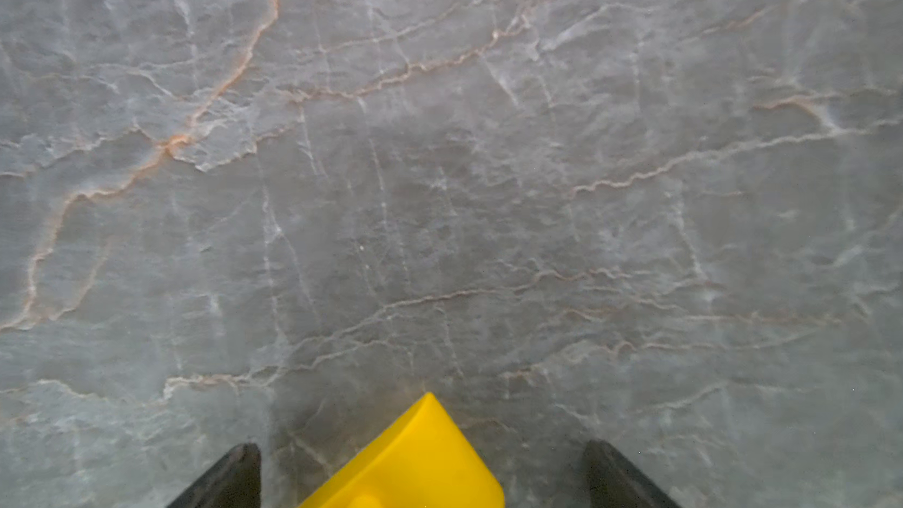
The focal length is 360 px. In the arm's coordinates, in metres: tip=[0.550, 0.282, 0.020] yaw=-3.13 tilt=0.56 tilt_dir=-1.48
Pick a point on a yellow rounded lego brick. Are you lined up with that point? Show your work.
Yellow rounded lego brick: at (394, 506)
Spot straight below the gripper: (427, 463)
Gap right in the picture ≈ -0.007 m
Gap up in the picture ≈ -0.003 m
Picture right, in the arm's axes = (cos(yaw), sin(yaw)) = (cos(-3.13), sin(-3.13)) = (-1.000, -0.012)
Picture up, in the arm's axes = (-sin(yaw), cos(yaw)) = (0.012, -1.000)
Move = gap right × picture right + gap up × picture up = -0.007 × (-1.000, -0.012) + (-0.003) × (0.012, -1.000) = (0.007, 0.003) m
New position = tip + move = (0.550, 0.282) + (0.007, 0.003) = (0.557, 0.285) m
Distance to move = √(0.007² + 0.003²) = 0.008 m
Lined up (within 0.02 m)? 0.008 < 0.02, so yes
